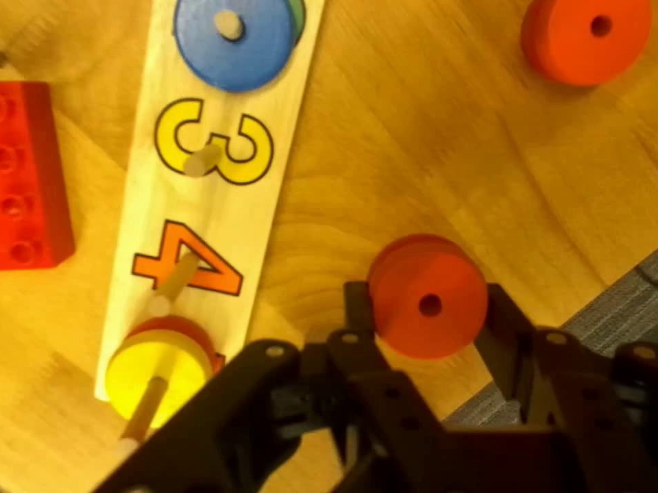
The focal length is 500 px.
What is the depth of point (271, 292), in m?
0.207
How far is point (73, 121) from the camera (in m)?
0.182
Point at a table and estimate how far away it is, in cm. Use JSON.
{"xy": [414, 137], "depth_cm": 19.3}
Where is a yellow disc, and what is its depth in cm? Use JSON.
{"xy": [156, 374], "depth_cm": 18.0}
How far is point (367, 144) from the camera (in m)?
0.192
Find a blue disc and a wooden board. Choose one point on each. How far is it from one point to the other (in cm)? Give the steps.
Blue disc: at (235, 51), depth ≈ 15.8 cm
Wooden board: at (166, 198), depth ≈ 18.0 cm
Gap in the image plane ≈ 5.3 cm
Depth gap = 18.0 − 15.8 = 2.2 cm
Straight-line distance = √(gap in the image plane² + depth gap²) = √(5.3² + 2.2²) = 5.7 cm
